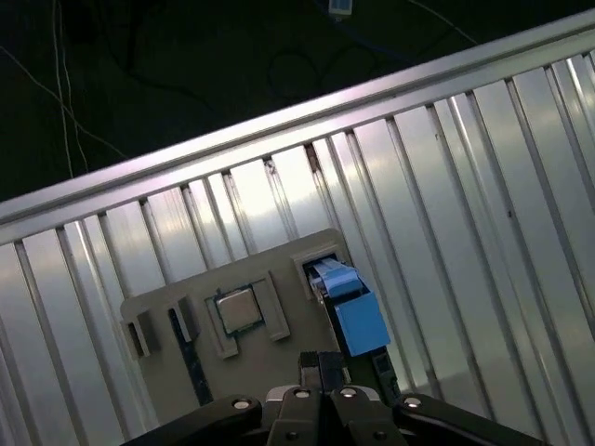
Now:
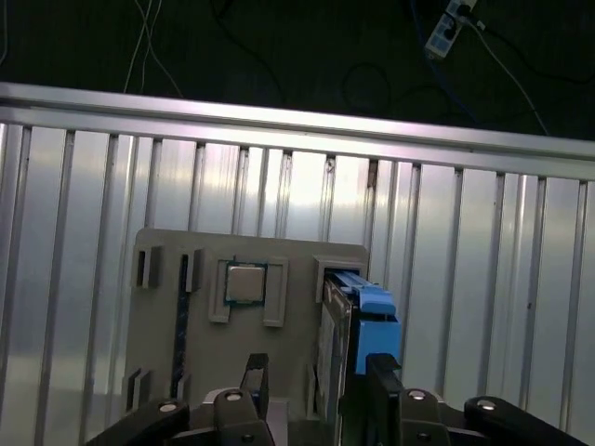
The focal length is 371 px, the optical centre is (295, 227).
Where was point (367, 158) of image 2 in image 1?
[301, 145]
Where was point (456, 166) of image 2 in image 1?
[386, 116]
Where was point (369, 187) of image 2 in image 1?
[315, 171]
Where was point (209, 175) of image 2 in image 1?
[163, 224]
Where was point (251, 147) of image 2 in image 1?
[190, 182]
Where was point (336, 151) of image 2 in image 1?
[269, 152]
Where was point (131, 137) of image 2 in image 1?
[76, 223]
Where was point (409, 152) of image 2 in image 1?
[337, 123]
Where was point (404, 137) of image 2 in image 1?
[326, 110]
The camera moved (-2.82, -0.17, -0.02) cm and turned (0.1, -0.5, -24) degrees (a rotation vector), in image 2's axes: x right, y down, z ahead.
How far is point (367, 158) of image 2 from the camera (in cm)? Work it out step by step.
Match in image 1: (301, 145)
Lens distortion: small
Corrected for the turn = (301, 145) rotated by (-0.1, 0.5, 24) degrees = (337, 156)
Disparity in x = 337 − 367 = -30 px
Pixels from centre = 337 − 295 = 42 px
Depth = (focal length × move right − pixels from centre × move ahead) ÷ disparity = (371 × (-2.82) − 42 × (-0.02)) ÷ (-30) = (-1046.22 − (-0.84)) ÷ (-30) = -1045.38 ÷ (-30) = 34.8 cm
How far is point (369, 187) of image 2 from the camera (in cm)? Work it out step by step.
Match in image 1: (315, 171)
Lens distortion: small
Corrected for the turn = (315, 171) rotated by (-0.1, 0.5, 24) degrees = (339, 185)
Disparity in x = 339 − 369 = -30 px
Pixels from centre = 339 − 295 = 44 px
Depth = (focal length × move right − pixels from centre × move ahead) ÷ disparity = (371 × (-2.82) − 44 × (-0.02)) ÷ (-30) = (-1046.22 − (-0.88)) ÷ (-30) = -1045.34 ÷ (-30) = 34.8 cm
